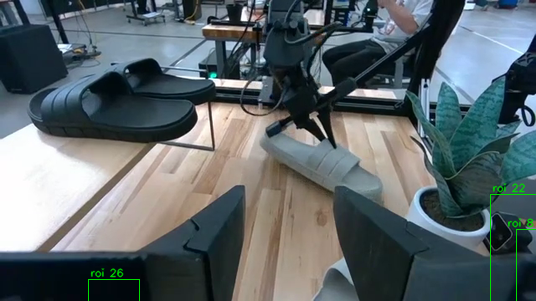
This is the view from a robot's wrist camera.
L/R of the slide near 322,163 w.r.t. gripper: Right
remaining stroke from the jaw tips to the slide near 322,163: 35.6 centimeters
